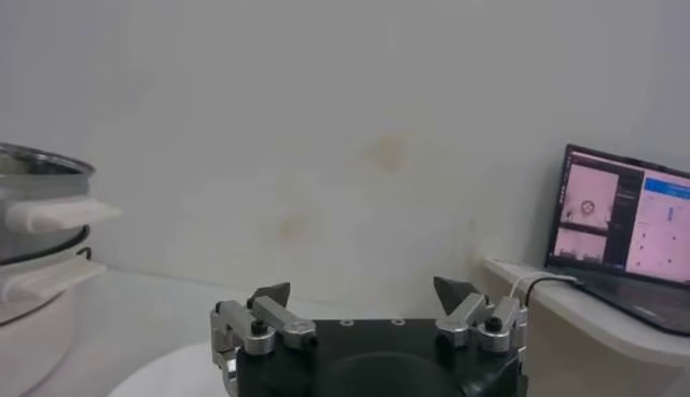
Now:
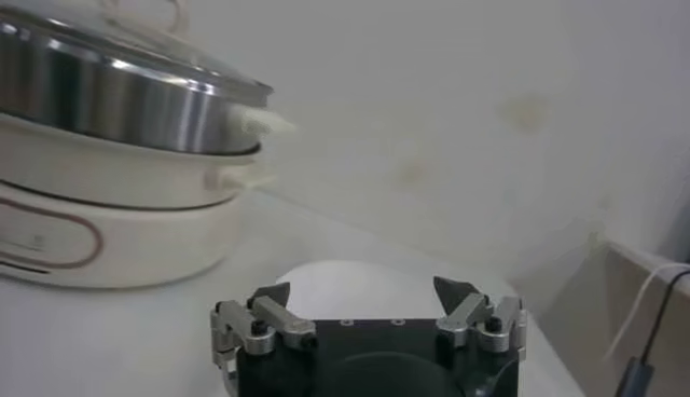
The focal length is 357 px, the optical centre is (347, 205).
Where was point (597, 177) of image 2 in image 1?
[459, 204]
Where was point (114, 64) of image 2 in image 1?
out of view
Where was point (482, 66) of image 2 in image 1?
[338, 116]
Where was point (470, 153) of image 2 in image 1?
[342, 199]
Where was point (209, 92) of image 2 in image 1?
out of view
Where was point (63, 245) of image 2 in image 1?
out of view
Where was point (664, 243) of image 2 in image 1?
[525, 253]
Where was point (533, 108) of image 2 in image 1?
[391, 149]
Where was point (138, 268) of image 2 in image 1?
out of view
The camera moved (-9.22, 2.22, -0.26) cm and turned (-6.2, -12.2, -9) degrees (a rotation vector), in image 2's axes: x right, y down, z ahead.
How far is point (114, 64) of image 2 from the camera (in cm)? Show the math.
Match in image 1: out of view, so can't triangulate
Depth ≈ 26.2 cm
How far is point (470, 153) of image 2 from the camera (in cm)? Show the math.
Match in image 1: (342, 199)
Lens distortion: small
With the camera's turn undone = (342, 199) rotated by (6.2, 12.2, 9) degrees = (423, 165)
Shift in x = 423 - 470 = -47 px
Pixels from centre = 423 - 347 = 76 px
Depth = (focal length × move right - pixels from centre × move ahead) / shift = (357 × (-9.22) - 76 × (-0.26)) / (-47) = (-3291.54 - (-19.76)) / (-47) = -3271.78 / (-47) = 69.6 cm
